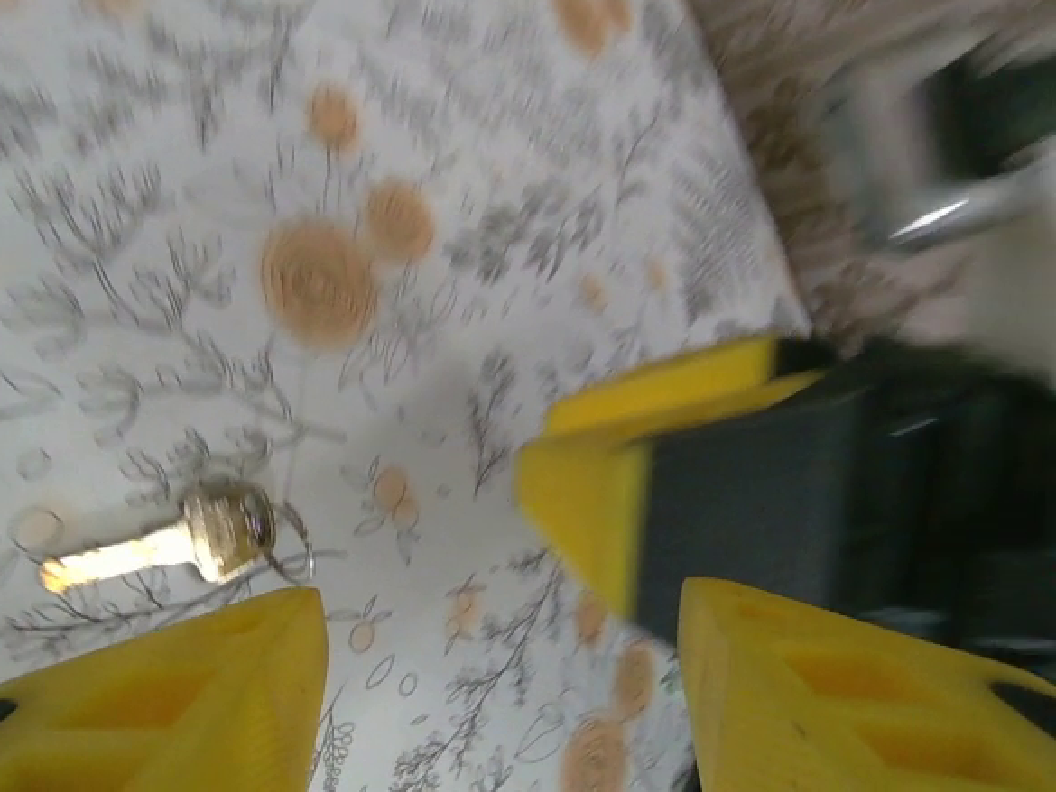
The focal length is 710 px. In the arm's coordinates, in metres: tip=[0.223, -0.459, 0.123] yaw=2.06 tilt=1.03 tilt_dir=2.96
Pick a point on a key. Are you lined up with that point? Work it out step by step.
Key: at (222, 531)
Going straight down, the gripper lands at: (175, 597)
Gap right in the picture ≈ 0.010 m
Gap up in the picture ≈ 0.016 m
Picture right, in the arm's axes = (cos(yaw), sin(yaw)) = (cos(2.06), sin(2.06)) = (-0.470, 0.883)
Picture up, in the arm's axes = (-sin(yaw), cos(yaw)) = (-0.883, -0.470)
Move = gap right × picture right + gap up × picture up = 0.010 × (-0.470, 0.883) + 0.016 × (-0.883, -0.470) = (-0.019, 0.001) m
Goal = tip + move = (0.223, -0.459) + (-0.019, 0.001) = (0.204, -0.458) m
Length of the move = √((-0.019)² + 0.001²) = 0.019 m
Lined up (within 0.02 m)? 0.019 < 0.02, so yes
